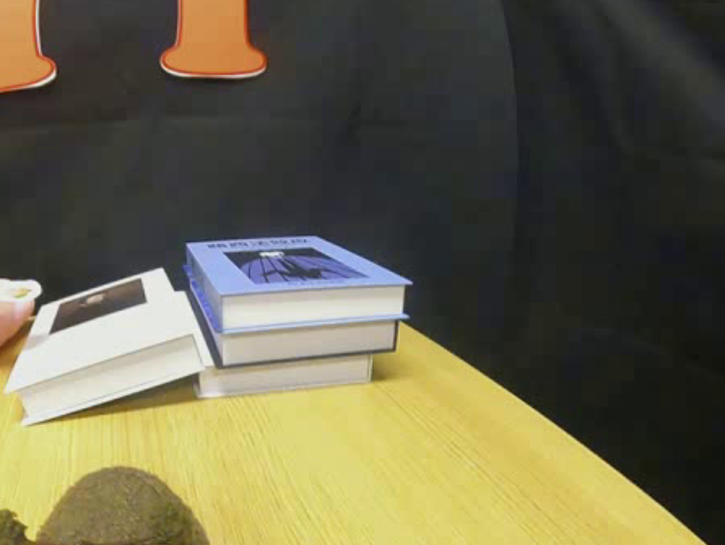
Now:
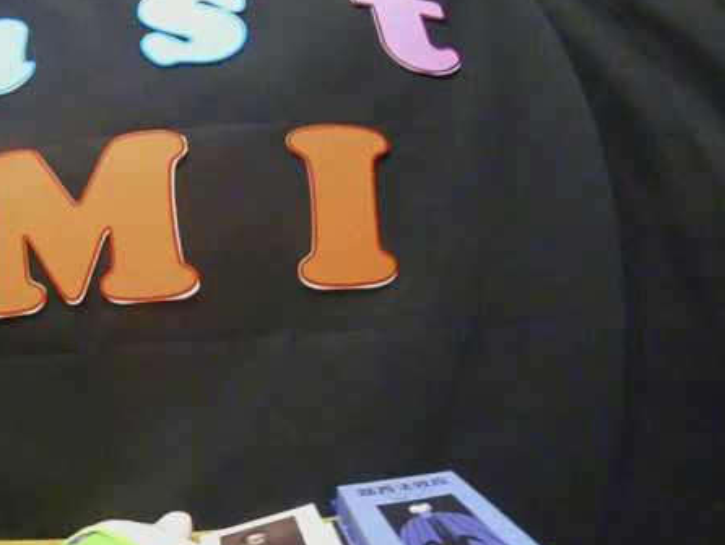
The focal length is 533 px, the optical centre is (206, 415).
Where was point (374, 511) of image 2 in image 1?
[219, 255]
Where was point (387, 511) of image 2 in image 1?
[234, 255]
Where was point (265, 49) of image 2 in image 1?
out of view
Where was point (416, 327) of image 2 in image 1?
[288, 118]
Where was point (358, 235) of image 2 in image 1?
[226, 34]
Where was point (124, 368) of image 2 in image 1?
out of view
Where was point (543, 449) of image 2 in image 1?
[427, 256]
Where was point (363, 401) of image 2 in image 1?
[225, 188]
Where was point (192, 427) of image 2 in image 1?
[43, 216]
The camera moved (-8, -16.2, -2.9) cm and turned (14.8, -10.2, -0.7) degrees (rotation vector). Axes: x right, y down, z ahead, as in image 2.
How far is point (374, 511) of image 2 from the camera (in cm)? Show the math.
In image 1: (219, 255)
Lens distortion: too large to triangulate
Estimated depth: about 54.6 cm
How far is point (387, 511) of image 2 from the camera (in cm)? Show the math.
In image 1: (234, 255)
Lens distortion: too large to triangulate
Estimated depth: about 54.2 cm
